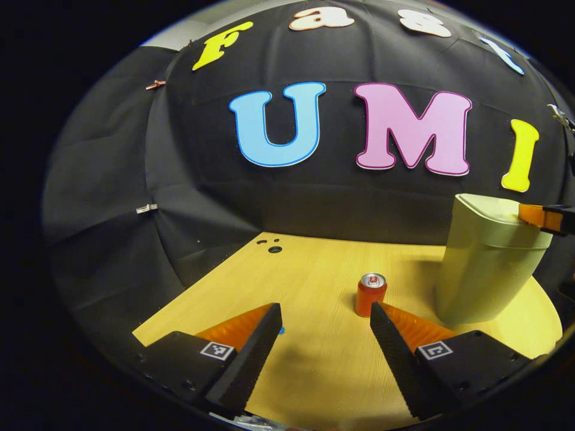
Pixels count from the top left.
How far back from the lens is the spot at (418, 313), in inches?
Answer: Somewhere near 12.1 inches.
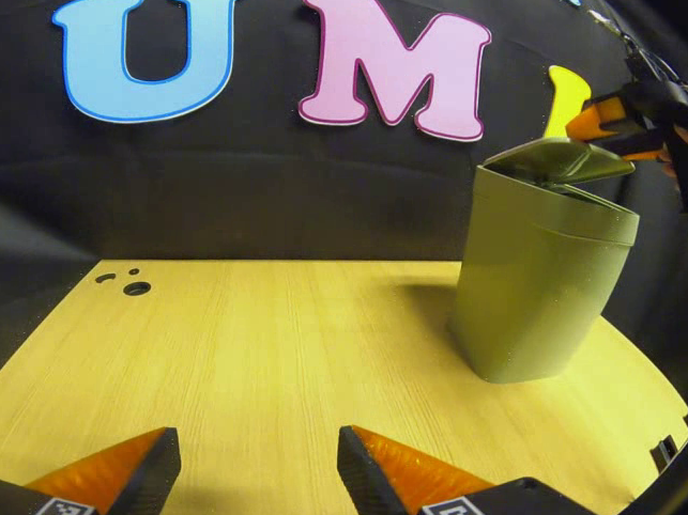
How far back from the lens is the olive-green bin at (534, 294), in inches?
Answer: Somewhere near 13.7 inches.
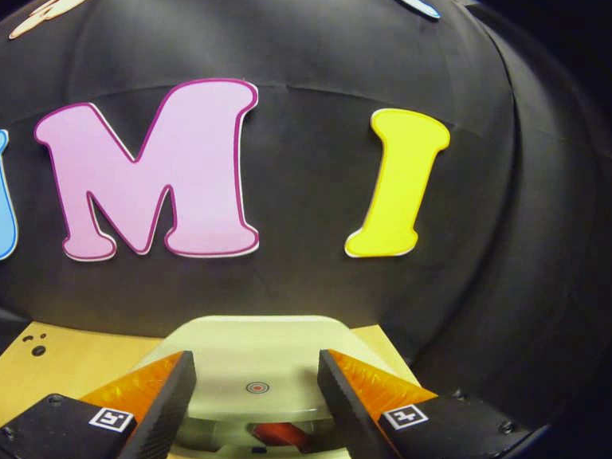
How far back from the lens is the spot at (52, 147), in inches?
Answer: Somewhere near 8.6 inches.
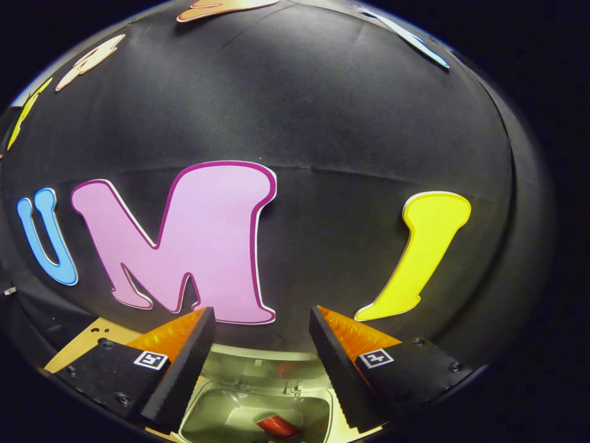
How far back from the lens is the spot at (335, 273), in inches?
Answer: Somewhere near 10.4 inches.
